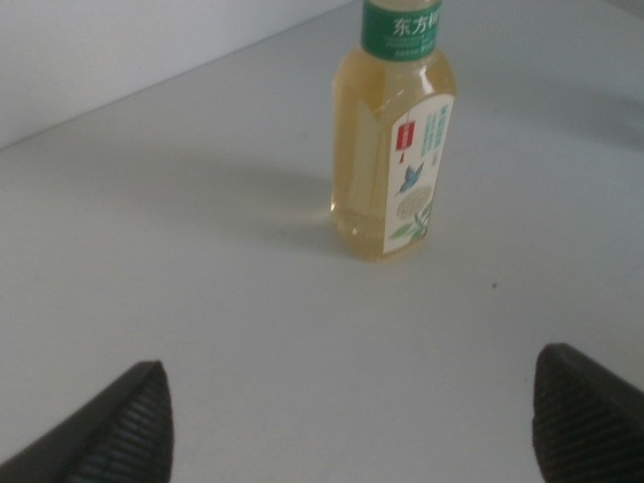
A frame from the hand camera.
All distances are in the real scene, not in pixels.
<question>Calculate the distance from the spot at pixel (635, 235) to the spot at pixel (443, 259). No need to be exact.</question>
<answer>about 0.14 meters</answer>
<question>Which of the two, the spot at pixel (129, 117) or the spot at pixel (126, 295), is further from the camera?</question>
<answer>the spot at pixel (129, 117)</answer>
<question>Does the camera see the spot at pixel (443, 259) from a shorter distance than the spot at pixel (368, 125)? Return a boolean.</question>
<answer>false</answer>
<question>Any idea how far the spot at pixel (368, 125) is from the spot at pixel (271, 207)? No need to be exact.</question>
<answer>about 0.16 meters</answer>
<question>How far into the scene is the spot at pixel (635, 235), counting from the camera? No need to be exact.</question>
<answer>about 0.44 meters</answer>
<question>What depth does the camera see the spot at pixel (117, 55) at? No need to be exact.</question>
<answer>about 0.53 meters</answer>
